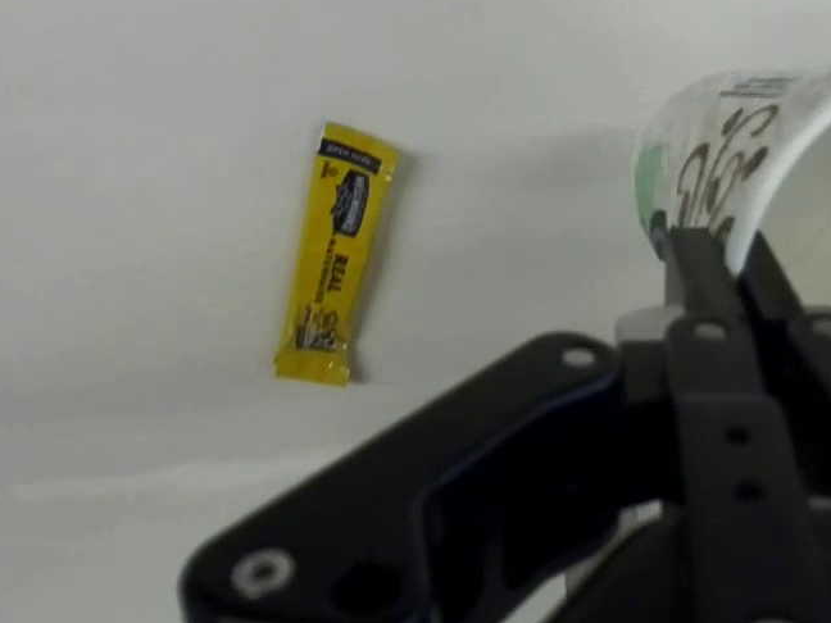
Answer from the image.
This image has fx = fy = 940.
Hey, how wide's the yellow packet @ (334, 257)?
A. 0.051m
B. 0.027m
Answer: B
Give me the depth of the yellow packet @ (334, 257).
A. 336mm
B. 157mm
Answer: A
